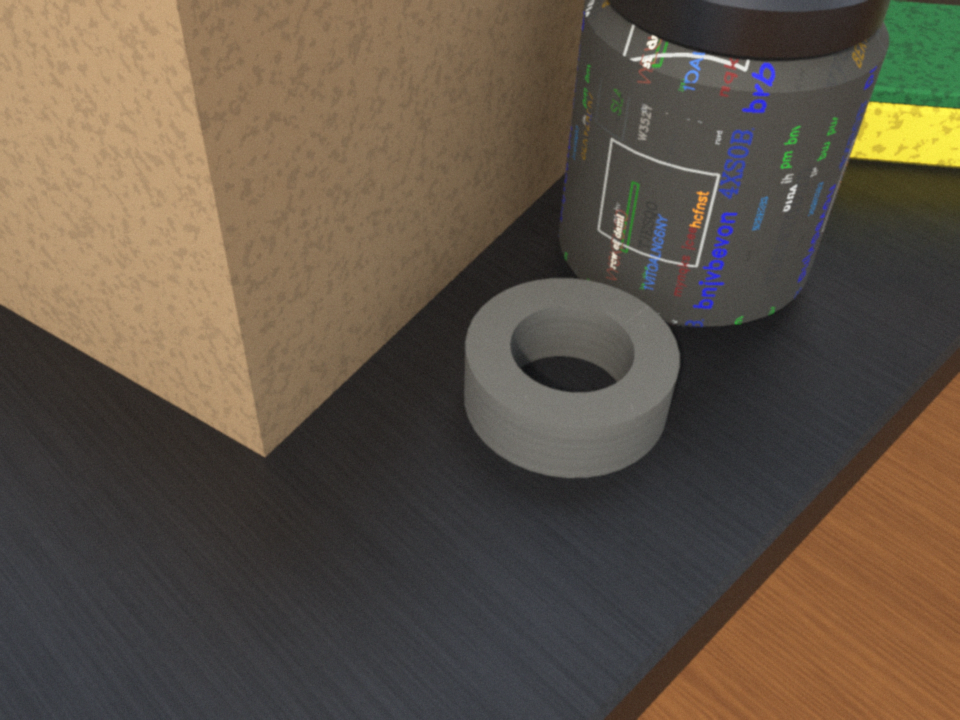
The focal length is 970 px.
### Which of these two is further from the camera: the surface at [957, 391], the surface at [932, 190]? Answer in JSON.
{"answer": "surface at [957, 391]"}

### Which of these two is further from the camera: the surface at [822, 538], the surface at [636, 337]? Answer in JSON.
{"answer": "surface at [822, 538]"}

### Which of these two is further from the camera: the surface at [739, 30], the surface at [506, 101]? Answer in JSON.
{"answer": "surface at [506, 101]"}

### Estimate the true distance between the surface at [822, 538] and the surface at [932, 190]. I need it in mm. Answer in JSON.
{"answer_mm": 866}

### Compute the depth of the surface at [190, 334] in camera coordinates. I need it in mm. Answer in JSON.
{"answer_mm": 229}

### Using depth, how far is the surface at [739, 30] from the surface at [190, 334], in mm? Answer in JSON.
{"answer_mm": 144}

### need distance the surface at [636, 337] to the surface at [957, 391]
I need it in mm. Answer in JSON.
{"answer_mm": 1210}

